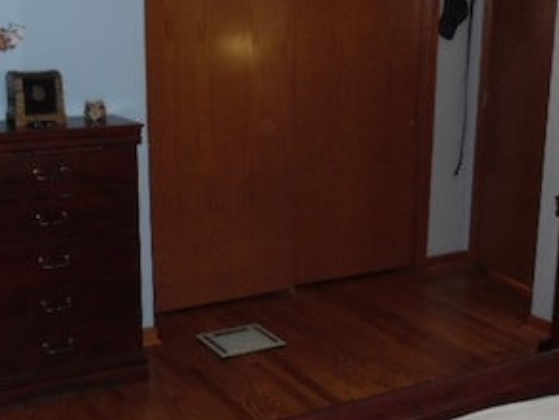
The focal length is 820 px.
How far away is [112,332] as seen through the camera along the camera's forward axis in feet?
11.2

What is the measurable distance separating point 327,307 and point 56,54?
1.97m

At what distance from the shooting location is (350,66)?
4588 mm

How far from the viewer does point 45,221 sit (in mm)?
3176

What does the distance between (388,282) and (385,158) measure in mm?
740

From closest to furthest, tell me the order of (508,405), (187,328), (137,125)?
(508,405), (137,125), (187,328)

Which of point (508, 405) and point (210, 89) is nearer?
point (508, 405)

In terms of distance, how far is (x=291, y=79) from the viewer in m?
4.42

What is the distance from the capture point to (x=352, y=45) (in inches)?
180

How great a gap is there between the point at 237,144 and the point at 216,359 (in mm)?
1174

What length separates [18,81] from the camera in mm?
3204

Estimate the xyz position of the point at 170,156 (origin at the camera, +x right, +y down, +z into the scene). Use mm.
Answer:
(-553, -272, 4152)

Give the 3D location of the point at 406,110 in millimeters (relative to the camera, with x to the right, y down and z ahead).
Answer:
(747, -589, 4828)

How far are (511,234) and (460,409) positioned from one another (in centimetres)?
317

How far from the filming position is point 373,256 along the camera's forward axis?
16.2 ft

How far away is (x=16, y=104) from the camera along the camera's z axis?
10.5ft

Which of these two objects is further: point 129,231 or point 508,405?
point 129,231

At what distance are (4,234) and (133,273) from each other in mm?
550

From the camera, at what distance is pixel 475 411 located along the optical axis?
185 cm

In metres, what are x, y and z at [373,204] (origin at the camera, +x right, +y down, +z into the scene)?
(0.56, -0.03, 4.86)

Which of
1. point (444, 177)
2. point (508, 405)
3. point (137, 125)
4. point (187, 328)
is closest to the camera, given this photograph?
point (508, 405)

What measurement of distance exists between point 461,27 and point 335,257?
1544 millimetres
